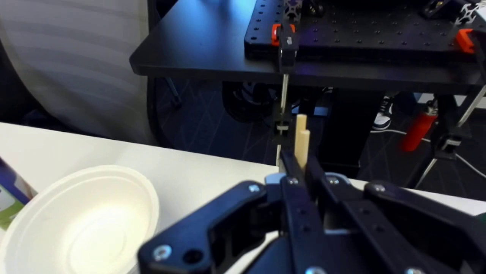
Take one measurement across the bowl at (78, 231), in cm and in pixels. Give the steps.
True size: about 15.1 cm
Edges: (13, 219), (158, 219)
Size in the image = 158 - 13 = 145 px
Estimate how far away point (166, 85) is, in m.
1.843
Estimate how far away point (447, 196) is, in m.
0.360
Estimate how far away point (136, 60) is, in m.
0.349
